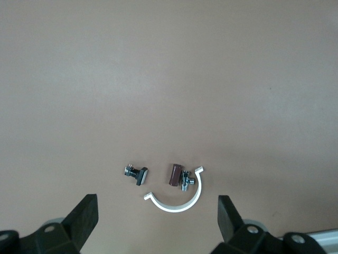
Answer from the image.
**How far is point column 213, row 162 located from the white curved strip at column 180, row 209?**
roughly 17.1 centimeters

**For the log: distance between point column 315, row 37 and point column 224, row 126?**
roughly 35.6 centimeters

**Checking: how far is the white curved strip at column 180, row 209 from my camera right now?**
roughly 61.3 centimeters

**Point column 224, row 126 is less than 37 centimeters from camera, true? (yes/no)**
no

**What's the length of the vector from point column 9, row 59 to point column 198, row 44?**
roughly 55.8 centimeters

